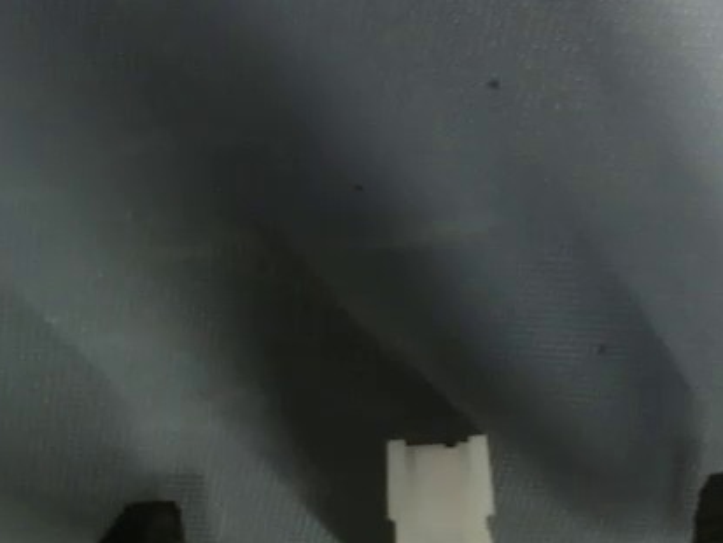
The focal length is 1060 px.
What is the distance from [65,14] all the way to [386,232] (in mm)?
37

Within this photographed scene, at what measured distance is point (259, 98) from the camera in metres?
0.104

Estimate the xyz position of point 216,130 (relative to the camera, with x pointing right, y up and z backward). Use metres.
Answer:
(-0.014, 0.014, -0.106)

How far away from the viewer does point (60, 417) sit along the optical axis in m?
0.119

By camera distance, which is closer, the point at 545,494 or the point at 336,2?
the point at 336,2

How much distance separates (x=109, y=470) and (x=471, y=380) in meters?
0.042

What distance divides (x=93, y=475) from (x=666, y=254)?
0.224 feet

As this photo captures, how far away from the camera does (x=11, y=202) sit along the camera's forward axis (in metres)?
0.108

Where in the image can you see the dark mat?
[422, 119]

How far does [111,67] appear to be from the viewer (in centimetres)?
10.3

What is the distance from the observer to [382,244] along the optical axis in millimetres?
112

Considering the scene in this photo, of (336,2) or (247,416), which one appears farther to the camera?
(247,416)

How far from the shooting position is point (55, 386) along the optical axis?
118 millimetres

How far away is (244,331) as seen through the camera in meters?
0.116

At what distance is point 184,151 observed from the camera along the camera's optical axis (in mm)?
107

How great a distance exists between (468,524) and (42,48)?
6.3 cm

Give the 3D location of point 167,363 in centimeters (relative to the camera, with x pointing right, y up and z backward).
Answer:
(-2.1, -1.0, -11.7)
